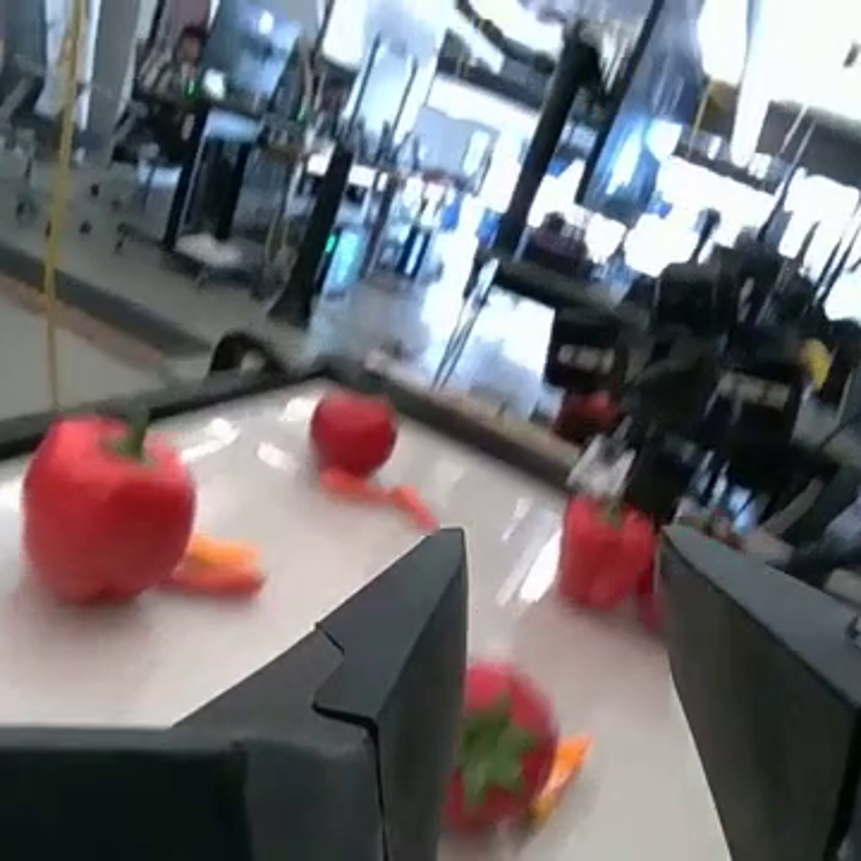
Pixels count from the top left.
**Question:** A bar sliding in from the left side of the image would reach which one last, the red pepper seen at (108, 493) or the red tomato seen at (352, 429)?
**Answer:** the red tomato

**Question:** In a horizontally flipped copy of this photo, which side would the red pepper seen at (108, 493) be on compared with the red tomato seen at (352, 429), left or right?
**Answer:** right

